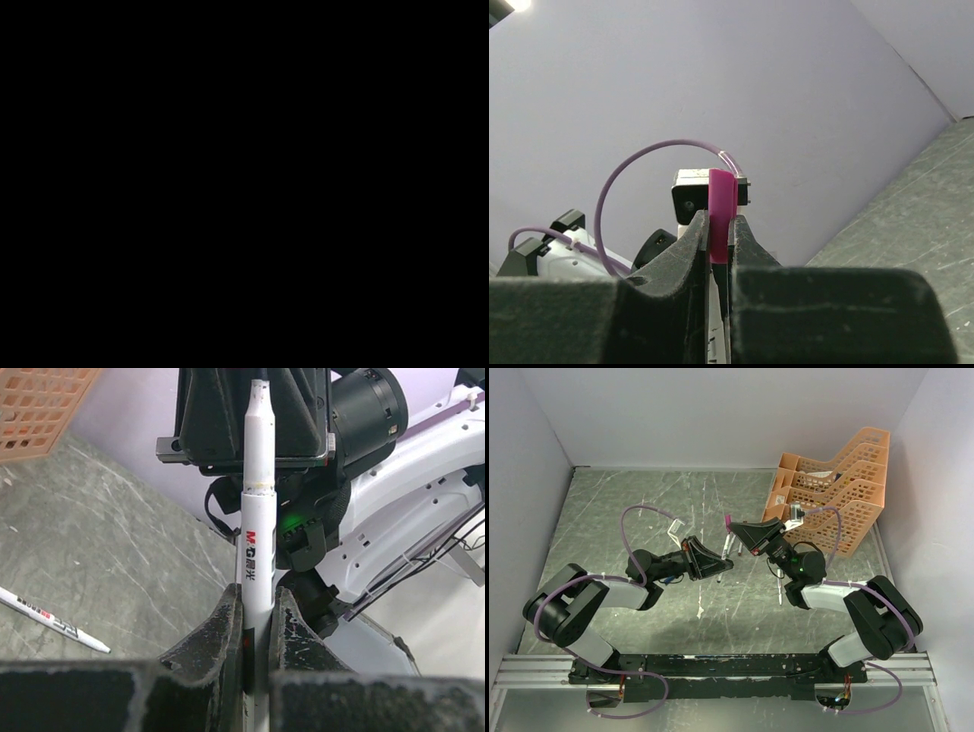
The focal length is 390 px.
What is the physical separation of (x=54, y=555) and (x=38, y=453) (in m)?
0.169

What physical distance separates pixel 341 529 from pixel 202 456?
0.196 metres

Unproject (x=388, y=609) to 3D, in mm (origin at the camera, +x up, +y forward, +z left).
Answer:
(-174, 1109, -429)

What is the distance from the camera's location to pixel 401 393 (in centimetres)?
25.0

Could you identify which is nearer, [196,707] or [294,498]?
[196,707]

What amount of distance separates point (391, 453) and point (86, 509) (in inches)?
14.89

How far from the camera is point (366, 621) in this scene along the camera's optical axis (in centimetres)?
92.8

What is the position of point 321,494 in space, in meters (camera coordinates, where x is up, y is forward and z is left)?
(0.041, 0.286, -0.059)

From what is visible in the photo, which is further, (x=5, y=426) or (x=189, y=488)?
(x=189, y=488)

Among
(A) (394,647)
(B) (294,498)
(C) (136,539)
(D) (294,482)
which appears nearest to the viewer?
(D) (294,482)

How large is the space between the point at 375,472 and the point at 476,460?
0.107 meters

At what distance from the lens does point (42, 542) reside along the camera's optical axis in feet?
1.400

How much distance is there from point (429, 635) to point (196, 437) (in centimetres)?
124.7

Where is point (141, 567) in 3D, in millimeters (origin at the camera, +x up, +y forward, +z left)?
(-22, 505, 125)

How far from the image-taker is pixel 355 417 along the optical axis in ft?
0.809

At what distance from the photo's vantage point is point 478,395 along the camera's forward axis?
324mm

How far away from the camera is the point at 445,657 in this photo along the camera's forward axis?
1258 millimetres

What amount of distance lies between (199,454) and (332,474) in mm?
147

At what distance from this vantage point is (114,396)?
2.135 ft

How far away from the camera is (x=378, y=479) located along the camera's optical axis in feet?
1.024

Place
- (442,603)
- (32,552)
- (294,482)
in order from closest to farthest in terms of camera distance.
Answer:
1. (294,482)
2. (32,552)
3. (442,603)

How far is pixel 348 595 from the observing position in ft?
1.480

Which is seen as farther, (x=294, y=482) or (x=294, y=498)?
(x=294, y=498)
